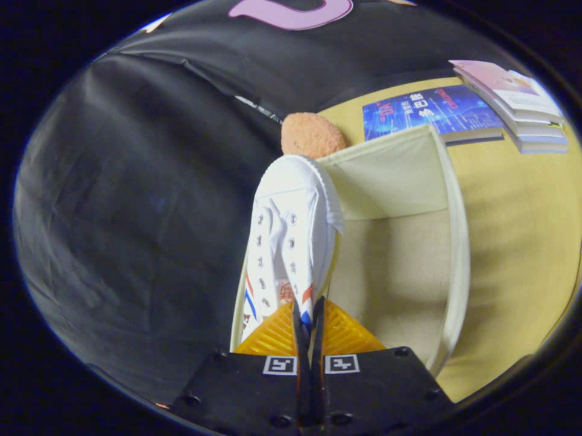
(1) What's the depth to the blue book? (Unit: millimeters) Digits only.
Solution: 231
